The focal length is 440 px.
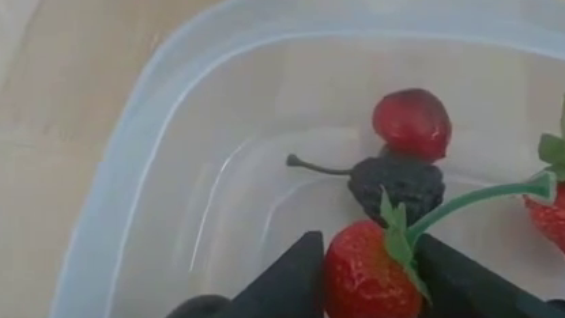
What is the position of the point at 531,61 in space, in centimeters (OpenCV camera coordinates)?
(9.7, -3.8, 16.5)

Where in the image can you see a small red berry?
(411, 122)

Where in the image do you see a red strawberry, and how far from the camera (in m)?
(369,281), 0.090 m

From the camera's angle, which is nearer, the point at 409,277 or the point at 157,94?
the point at 409,277

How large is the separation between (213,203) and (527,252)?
0.334 ft

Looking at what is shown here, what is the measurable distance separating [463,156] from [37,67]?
14.8 cm

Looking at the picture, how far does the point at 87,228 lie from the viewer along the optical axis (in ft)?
0.445

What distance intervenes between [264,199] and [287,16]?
7.3 centimetres

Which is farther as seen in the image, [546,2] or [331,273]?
[546,2]

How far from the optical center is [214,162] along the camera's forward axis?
150 millimetres

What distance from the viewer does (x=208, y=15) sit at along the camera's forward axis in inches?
6.69

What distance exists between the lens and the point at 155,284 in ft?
0.436

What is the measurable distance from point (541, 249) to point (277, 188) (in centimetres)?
8.7

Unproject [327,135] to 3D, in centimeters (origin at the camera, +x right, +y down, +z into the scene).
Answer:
(1.6, -0.8, 15.1)

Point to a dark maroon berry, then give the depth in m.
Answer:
[398,185], 0.116 m

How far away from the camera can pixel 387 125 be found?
0.128m

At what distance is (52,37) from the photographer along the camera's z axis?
0.534 ft

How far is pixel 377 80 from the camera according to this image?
0.524 feet

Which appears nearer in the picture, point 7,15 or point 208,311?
point 208,311

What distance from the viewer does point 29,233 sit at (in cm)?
13.6
